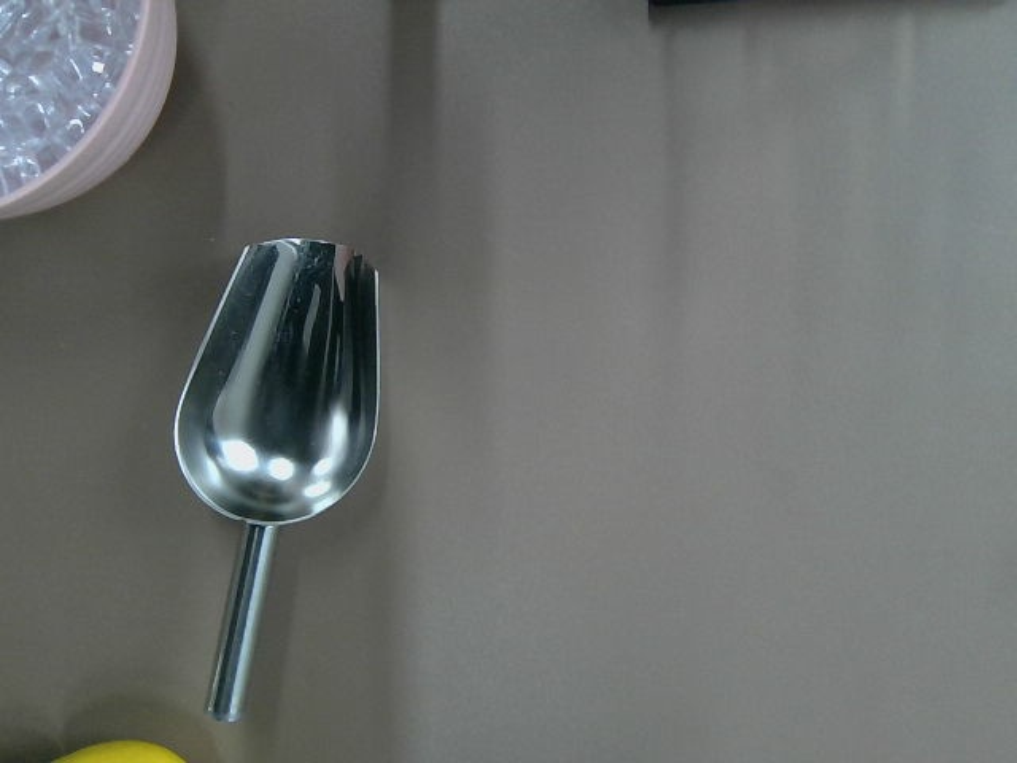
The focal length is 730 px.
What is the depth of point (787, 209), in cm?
39.7
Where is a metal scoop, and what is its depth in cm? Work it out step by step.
Position in the image: (277, 414)
Endpoints: (175, 440), (333, 503)
Size in the image = √((333 − 175)² + (503 − 440)²) = 170 px
Physical size ≈ 8.2 cm
Depth = focal length × physical size / size in the image = 730 × 8.2 / 170 = 35.2 cm
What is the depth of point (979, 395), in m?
0.402
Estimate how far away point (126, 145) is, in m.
0.342
